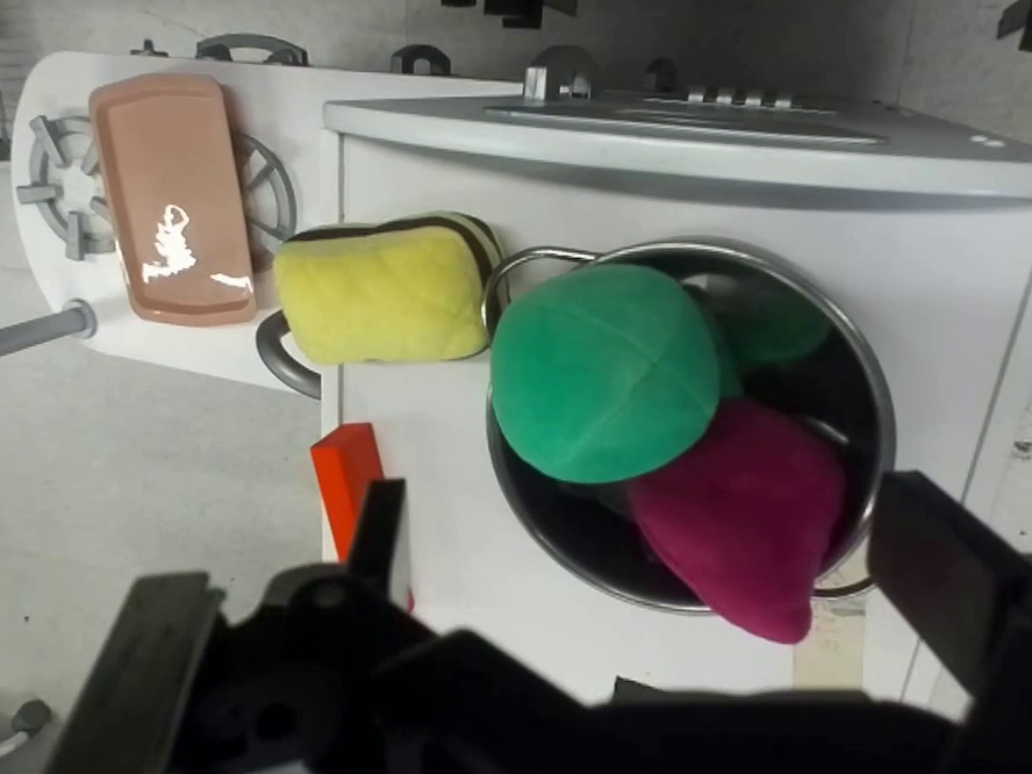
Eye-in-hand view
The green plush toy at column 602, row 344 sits 21.5cm from the camera.
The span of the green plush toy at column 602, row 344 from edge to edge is 6.0cm.
